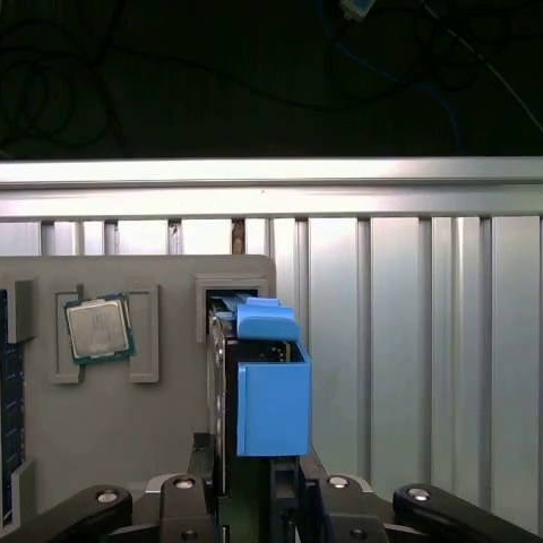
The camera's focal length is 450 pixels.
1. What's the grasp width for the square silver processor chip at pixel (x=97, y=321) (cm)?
3.4 centimetres wide.
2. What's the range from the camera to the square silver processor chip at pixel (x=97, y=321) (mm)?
261 millimetres or so.
